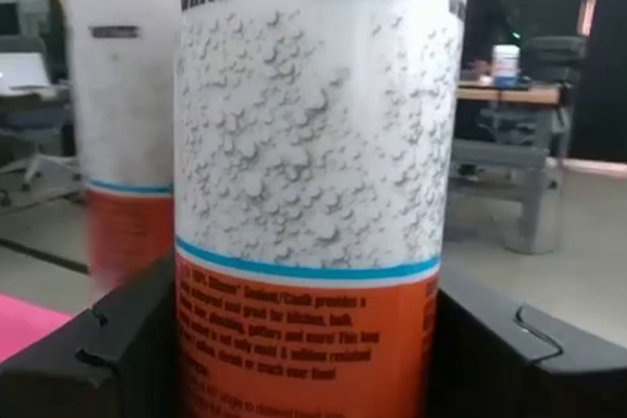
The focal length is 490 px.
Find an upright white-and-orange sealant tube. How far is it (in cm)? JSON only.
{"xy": [309, 180], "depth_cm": 6.5}
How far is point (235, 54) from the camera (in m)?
0.067
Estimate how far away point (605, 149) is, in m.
3.943
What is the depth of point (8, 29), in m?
3.657
